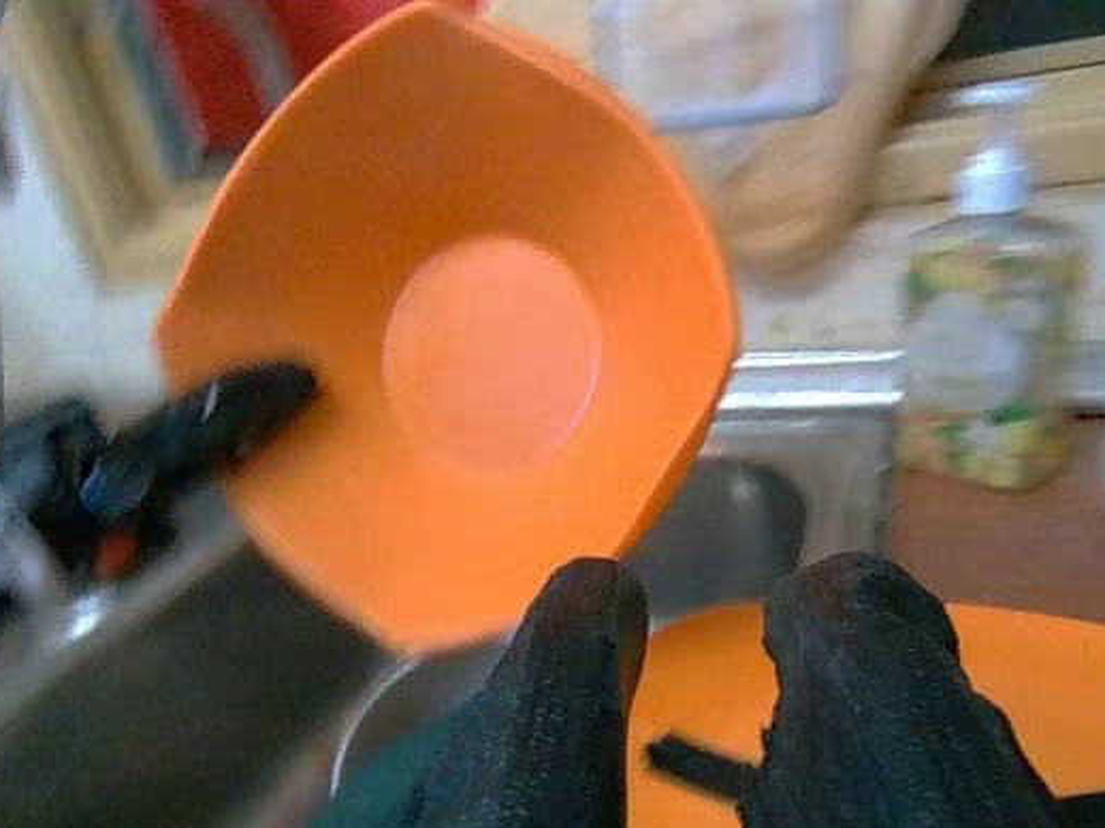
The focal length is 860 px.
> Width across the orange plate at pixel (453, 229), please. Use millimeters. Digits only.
194
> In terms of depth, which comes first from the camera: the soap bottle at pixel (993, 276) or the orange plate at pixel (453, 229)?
orange plate
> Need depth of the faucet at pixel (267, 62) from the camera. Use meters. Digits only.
0.591
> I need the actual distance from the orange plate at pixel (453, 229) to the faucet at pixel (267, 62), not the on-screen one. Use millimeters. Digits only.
378
